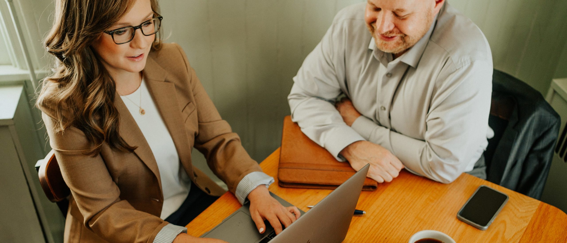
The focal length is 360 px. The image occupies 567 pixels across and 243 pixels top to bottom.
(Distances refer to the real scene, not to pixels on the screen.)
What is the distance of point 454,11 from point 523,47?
2.47ft

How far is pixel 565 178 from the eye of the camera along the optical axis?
1.62 metres

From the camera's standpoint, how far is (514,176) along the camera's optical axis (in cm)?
135

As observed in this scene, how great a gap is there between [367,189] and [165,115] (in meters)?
0.70

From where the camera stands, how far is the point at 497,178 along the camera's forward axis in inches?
54.1

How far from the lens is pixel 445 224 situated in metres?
0.99

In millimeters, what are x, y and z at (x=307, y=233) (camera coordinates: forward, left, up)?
(661, -44, -206)

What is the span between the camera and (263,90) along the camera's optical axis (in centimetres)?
192

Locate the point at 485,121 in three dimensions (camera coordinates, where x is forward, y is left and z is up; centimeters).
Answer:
(117, -66, 0)

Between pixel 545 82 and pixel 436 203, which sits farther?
pixel 545 82

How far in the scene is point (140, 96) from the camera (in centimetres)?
117

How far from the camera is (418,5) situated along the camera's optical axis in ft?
3.74

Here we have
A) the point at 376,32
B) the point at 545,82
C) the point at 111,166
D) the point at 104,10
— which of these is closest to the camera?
the point at 104,10

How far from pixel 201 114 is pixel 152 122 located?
7.4 inches

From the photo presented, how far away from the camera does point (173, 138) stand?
4.00ft

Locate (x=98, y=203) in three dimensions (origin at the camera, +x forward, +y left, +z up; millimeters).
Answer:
(1005, 520, -231)

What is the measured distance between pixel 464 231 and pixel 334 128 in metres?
0.53

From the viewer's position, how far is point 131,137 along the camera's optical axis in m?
1.09

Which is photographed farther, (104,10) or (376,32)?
(376,32)

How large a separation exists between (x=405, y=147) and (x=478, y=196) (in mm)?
267

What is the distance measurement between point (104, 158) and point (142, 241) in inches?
11.0

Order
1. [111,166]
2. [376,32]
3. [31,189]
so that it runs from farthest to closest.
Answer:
[31,189]
[376,32]
[111,166]

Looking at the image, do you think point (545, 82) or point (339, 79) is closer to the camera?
point (339, 79)
